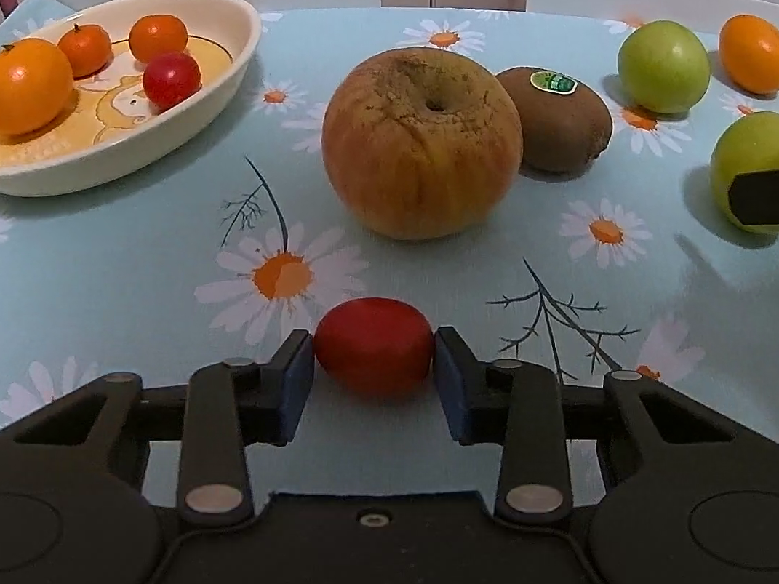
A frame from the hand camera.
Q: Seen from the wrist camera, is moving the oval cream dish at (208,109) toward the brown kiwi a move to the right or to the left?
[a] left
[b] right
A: b
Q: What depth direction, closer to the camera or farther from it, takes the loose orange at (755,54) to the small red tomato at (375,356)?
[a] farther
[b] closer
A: b
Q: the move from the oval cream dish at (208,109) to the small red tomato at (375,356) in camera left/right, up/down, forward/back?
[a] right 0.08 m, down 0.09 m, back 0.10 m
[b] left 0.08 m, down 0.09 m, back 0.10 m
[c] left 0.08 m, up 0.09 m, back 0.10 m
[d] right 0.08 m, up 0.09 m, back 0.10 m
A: a
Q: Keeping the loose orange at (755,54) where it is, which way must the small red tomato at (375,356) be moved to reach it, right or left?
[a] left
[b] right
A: b
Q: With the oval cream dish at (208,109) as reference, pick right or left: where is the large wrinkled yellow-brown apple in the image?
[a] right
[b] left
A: a
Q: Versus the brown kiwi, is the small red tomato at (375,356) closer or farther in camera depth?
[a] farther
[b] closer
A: b
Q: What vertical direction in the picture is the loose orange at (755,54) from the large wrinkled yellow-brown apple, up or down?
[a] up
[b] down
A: a
